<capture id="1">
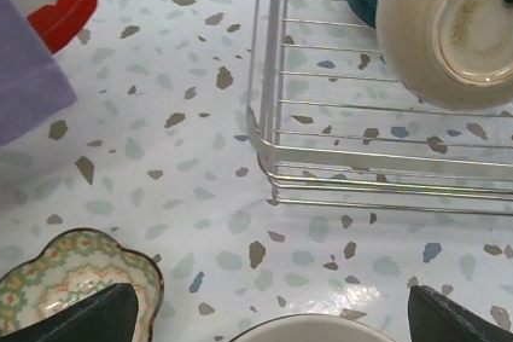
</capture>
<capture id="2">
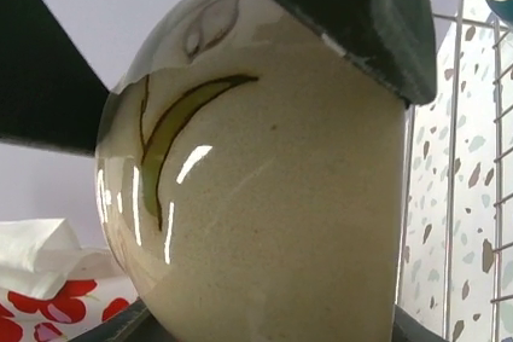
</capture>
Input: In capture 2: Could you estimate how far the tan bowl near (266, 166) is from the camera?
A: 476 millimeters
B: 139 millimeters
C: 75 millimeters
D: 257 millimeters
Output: C
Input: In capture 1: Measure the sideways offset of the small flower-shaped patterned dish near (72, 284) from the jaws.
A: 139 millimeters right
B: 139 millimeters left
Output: B
